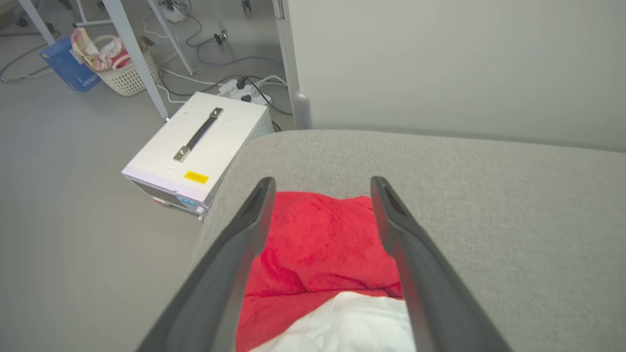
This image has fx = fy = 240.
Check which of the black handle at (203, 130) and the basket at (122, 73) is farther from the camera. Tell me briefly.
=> I'd go with the basket.
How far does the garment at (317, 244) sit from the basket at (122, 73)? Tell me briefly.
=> I get 116cm.
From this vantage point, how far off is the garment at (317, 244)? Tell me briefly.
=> Its depth is about 21cm.
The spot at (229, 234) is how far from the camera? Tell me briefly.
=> Approximately 7cm.
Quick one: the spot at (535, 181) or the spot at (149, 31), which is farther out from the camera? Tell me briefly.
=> The spot at (149, 31) is further away.
